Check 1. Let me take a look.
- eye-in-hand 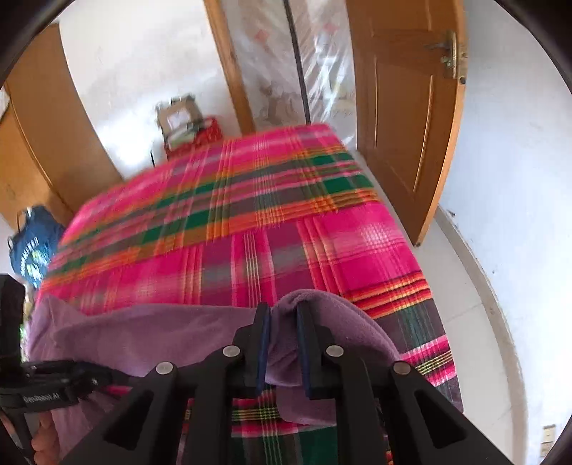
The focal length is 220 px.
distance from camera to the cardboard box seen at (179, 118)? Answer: Looks like 0.897 metres.
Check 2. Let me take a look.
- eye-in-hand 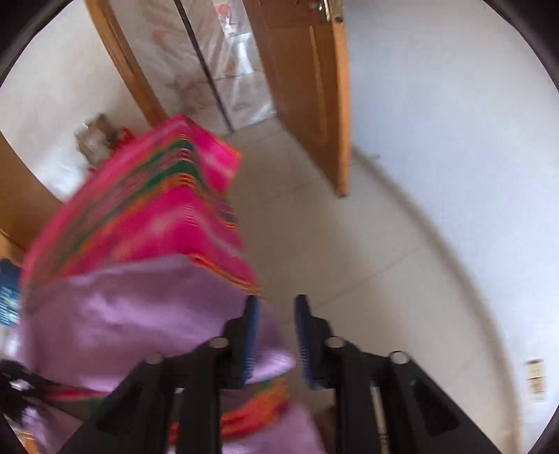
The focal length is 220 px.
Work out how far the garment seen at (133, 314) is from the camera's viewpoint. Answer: I'd estimate 0.153 metres.
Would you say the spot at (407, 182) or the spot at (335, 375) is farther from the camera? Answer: That would be the spot at (407, 182).
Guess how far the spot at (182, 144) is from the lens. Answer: I'd estimate 0.297 metres.
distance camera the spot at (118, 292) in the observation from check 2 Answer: Depth: 0.160 metres.
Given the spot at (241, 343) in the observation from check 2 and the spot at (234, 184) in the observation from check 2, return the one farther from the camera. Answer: The spot at (234, 184) in the observation from check 2 sits farther back.
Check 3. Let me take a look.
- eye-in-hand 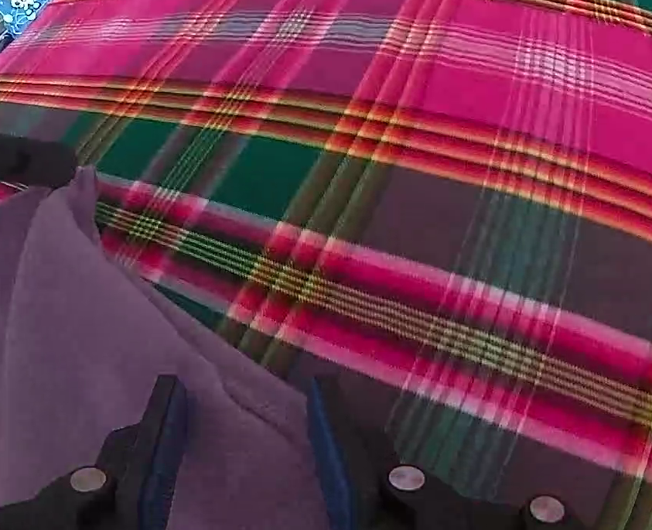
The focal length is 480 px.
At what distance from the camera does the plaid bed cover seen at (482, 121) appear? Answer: The camera is 0.171 metres from the plaid bed cover seen at (482, 121).
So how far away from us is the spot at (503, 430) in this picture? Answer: The spot at (503, 430) sits about 0.117 metres away.
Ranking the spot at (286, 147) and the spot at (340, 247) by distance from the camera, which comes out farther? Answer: The spot at (286, 147) is further away.
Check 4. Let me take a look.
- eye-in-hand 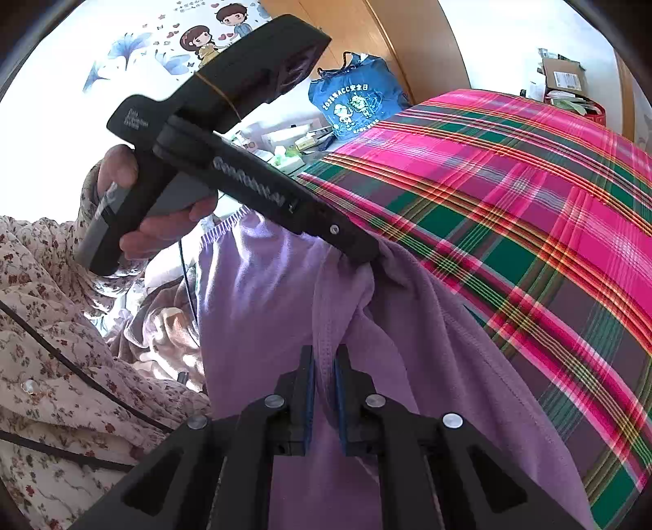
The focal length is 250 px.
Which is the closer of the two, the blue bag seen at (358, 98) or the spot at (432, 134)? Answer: It's the spot at (432, 134).
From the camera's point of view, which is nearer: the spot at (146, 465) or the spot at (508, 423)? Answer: It looks like the spot at (146, 465) is nearer.
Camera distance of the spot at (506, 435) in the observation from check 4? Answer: Approximately 0.088 metres.
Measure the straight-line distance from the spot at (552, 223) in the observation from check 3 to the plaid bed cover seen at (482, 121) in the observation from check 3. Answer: Best guess: 0.051 metres.
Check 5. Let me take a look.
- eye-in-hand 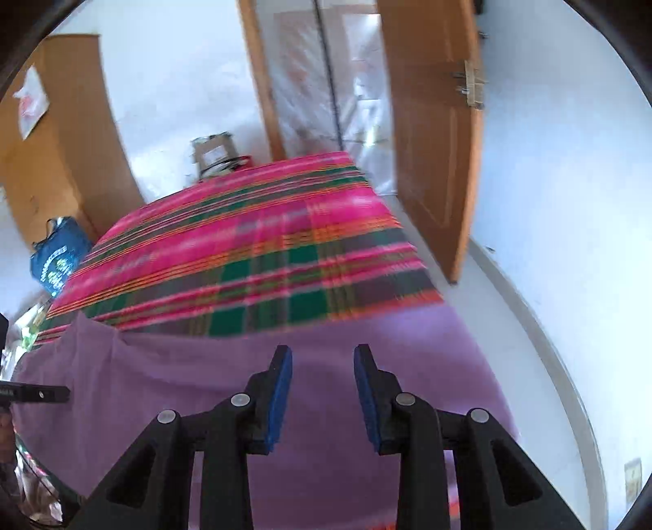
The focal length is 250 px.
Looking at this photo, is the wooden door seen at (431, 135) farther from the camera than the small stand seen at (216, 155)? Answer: Nope.
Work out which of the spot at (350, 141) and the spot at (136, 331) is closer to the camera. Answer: It looks like the spot at (136, 331) is nearer.
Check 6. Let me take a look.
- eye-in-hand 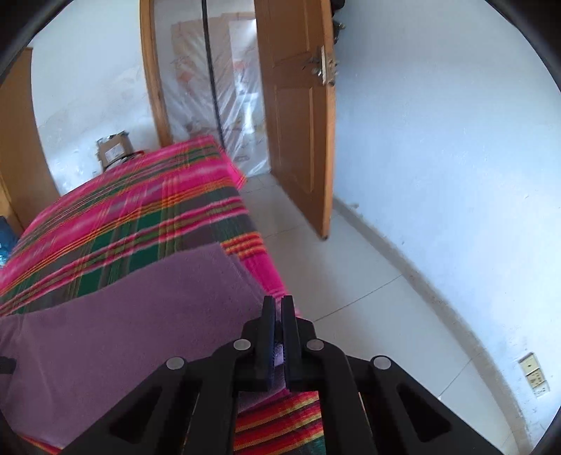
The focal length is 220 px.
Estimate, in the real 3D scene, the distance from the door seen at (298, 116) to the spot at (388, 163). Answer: roughly 0.520 metres
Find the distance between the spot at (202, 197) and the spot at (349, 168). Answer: 1.087 metres
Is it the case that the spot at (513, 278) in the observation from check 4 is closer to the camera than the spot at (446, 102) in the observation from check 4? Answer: Yep.
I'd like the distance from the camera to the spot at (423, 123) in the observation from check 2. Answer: 0.534 metres or so.
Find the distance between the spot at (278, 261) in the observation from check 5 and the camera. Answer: The camera is 0.271 metres from the spot at (278, 261) in the observation from check 5.
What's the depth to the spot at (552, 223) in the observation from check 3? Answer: Its depth is about 0.144 metres.
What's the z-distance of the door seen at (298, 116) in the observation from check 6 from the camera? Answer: Close to 0.980 metres.
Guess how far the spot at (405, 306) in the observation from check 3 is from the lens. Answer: The spot at (405, 306) in the observation from check 3 sits about 0.141 metres away.
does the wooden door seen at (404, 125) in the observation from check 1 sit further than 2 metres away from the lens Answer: Nope.
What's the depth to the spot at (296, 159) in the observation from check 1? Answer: 0.323 metres, roughly.
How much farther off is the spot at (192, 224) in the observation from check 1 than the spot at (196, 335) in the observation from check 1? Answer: It's 0.130 metres farther away.
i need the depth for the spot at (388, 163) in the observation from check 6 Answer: 0.849 metres from the camera.
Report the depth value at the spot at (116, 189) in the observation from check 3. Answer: That's 0.195 metres.
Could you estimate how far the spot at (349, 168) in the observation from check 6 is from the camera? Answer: Roughly 1.147 metres from the viewpoint.
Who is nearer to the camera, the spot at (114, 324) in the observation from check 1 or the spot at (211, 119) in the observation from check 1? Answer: I'd say the spot at (114, 324) in the observation from check 1.
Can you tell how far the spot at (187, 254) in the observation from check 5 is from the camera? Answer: 0.322 metres.
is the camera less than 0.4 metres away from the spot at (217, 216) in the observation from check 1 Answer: Yep.
